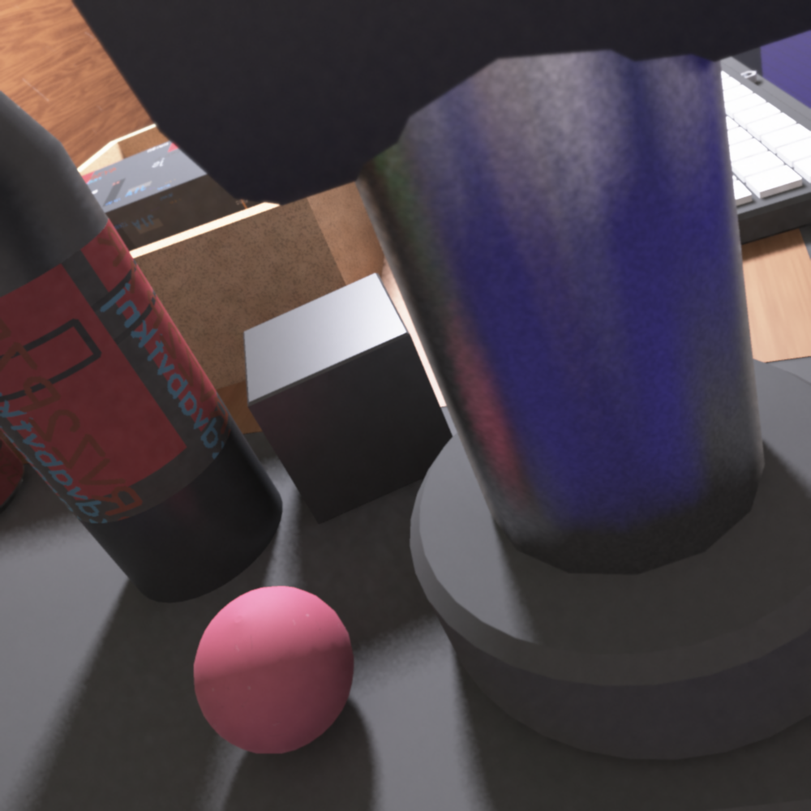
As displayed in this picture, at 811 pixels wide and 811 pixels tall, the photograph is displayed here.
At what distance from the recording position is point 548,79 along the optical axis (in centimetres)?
9.5

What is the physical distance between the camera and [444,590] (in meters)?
0.164

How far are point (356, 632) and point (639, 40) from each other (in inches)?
6.57

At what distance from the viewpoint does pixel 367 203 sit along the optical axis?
128 millimetres

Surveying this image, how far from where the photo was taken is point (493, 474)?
0.493 ft

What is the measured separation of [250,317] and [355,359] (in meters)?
0.132

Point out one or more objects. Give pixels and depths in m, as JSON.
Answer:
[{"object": "ball", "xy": [273, 670], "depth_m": 0.165}]

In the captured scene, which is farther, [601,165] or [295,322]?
[295,322]

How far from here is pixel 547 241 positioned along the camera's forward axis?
108 millimetres

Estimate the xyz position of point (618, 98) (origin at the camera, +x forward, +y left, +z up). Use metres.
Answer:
(0.098, -0.029, 0.041)

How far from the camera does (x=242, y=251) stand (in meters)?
0.320

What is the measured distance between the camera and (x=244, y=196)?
115 mm

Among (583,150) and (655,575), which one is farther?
(655,575)

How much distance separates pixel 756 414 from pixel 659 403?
1.45 inches

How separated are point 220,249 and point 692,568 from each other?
245mm

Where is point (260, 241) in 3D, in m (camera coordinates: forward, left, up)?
(0.317, 0.063, 0.071)

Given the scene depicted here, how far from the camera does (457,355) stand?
0.131 meters
